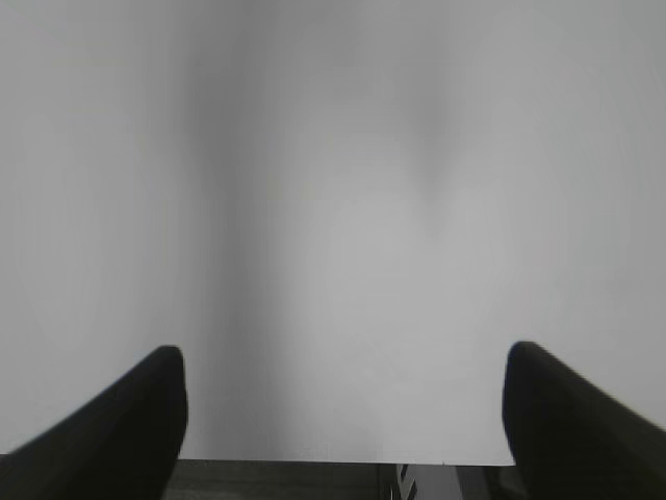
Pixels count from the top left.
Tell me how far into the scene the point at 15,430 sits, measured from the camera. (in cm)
32.5
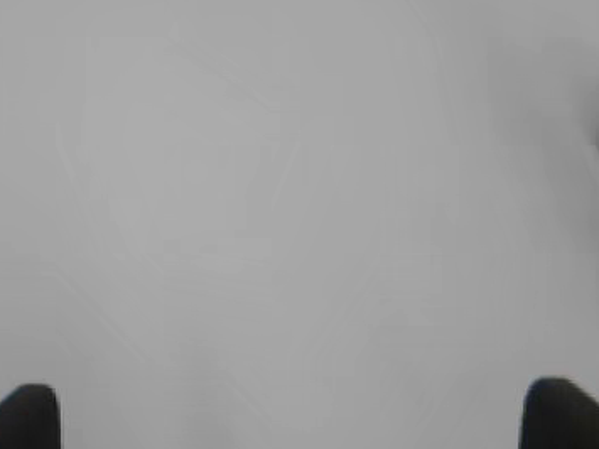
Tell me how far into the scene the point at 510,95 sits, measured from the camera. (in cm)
52.2
